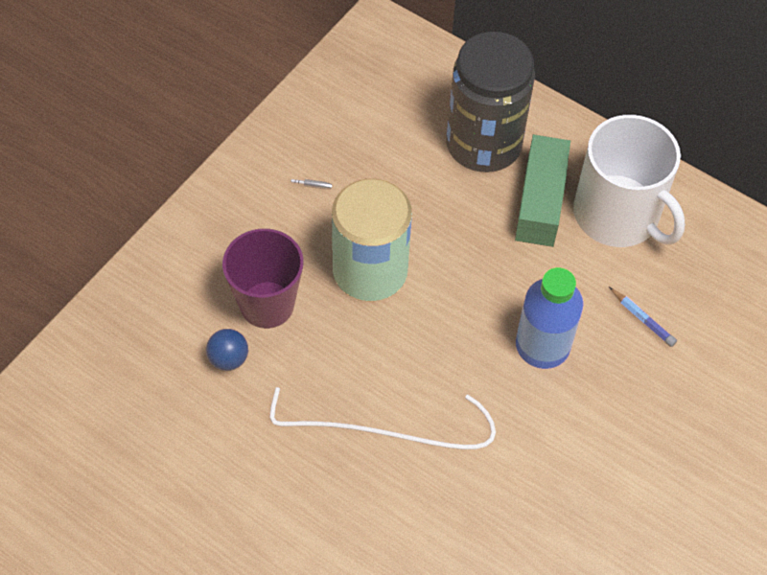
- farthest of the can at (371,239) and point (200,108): point (200,108)
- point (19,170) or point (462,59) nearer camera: point (462,59)
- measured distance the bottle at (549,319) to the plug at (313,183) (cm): 31
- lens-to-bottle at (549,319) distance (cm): 125
